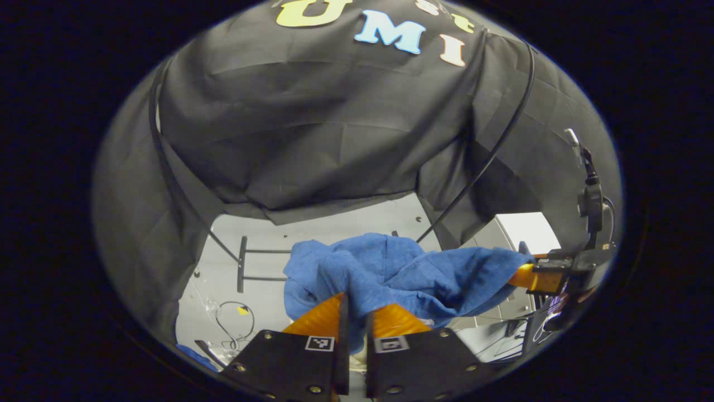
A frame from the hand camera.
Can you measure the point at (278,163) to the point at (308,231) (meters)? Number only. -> 0.443
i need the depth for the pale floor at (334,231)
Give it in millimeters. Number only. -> 976
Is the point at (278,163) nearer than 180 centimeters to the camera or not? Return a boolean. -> true
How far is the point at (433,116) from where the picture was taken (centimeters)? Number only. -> 80.1
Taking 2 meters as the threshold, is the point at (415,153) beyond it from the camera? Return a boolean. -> false
